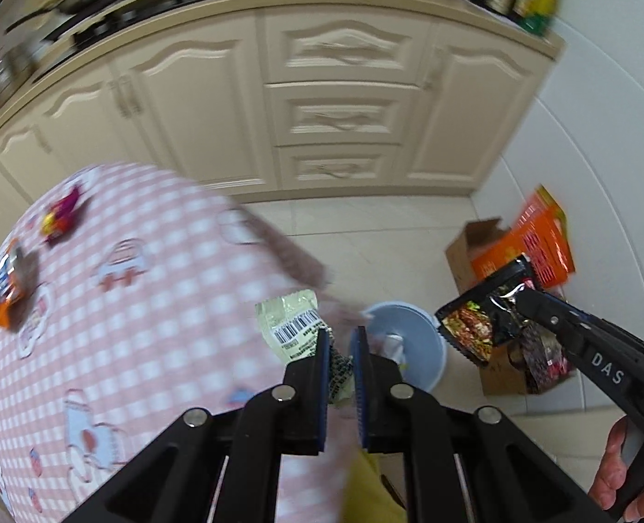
Can you tell how far pixel column 520, row 321 is from the camera? [meters] Digits only.
0.156
Is it pixel column 339, row 31 or pixel column 345, row 59 that's closer to the camera?
pixel column 339, row 31
Guess how far pixel column 127, row 249 is from the lens. [meters] Digits only.
0.211
